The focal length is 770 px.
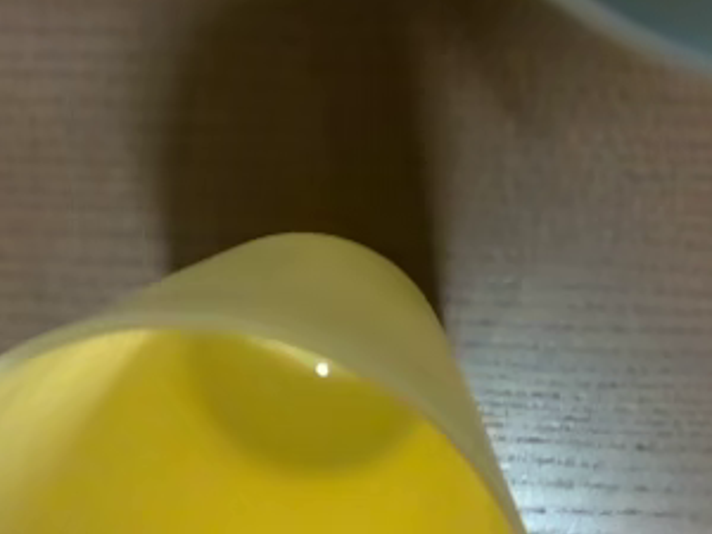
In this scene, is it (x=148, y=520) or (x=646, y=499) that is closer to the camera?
(x=148, y=520)

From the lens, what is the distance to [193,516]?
14.5cm

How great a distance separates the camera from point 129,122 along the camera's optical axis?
0.158m

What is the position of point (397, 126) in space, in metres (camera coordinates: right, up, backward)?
(0.009, 0.027, -0.154)

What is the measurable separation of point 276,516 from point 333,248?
2.20 inches

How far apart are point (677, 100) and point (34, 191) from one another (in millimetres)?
129

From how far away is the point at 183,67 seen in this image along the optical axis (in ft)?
0.507

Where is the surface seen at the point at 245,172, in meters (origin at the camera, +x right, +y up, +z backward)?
(-0.021, 0.018, -0.159)

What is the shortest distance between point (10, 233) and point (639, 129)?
128mm

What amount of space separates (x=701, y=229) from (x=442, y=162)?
56 mm

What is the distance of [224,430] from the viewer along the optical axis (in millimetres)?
165

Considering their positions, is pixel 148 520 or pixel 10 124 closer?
pixel 148 520

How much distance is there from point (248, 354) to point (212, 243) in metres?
0.024

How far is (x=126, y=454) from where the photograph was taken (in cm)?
13.8

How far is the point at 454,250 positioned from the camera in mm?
160

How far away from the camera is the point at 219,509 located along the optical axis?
15.1cm

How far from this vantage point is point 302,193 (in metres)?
0.159

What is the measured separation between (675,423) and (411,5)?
0.348 feet

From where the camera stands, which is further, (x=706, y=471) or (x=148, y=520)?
(x=706, y=471)

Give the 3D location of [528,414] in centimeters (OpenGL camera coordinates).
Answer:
(3.9, -3.3, -16.8)

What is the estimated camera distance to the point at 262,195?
16.0cm
